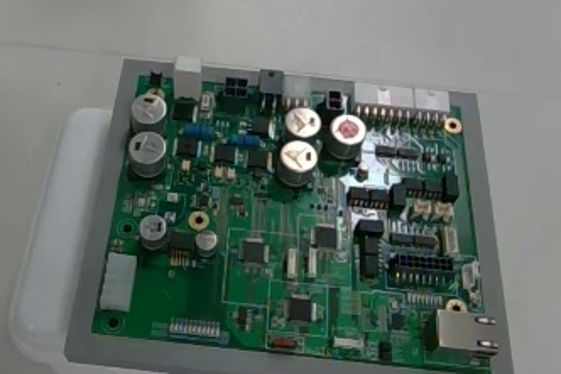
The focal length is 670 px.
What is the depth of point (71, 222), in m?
0.350
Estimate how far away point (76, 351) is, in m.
0.284
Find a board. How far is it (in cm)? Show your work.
Position in the image: (369, 258)
Opposite edges: (115, 200), (477, 245)
Apparent span = sqrt((477 - 115)^2 + (245 - 200)^2) = 365 px
Real span: about 17.3 cm
Distance = focal length * real span / apparent span = 670 * 17.3 / 365 = 31.8 cm
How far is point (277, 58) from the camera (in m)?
0.553
